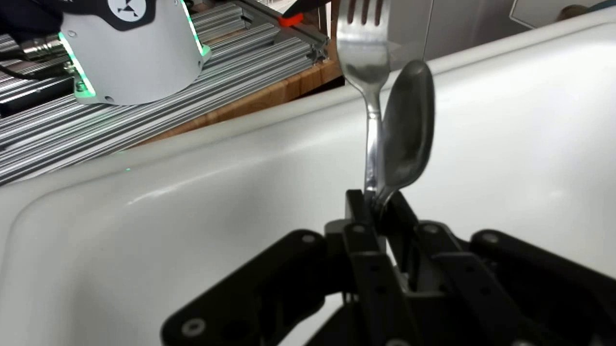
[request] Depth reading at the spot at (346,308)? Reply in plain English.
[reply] It's 9.2 centimetres away.
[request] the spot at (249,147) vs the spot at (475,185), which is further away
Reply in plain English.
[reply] It would be the spot at (475,185).
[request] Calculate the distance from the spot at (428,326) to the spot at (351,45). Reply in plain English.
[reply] Close to 12.9 centimetres.
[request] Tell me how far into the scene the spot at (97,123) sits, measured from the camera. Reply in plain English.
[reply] I'd estimate 43.8 centimetres.
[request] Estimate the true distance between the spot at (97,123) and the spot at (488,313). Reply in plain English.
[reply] My estimate is 47.6 centimetres.
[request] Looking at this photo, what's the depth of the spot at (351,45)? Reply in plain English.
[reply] 16.8 centimetres from the camera.
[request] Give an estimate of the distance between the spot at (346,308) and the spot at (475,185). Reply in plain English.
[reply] 38.9 centimetres
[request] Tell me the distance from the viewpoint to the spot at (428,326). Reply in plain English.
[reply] About 8.5 centimetres from the camera.
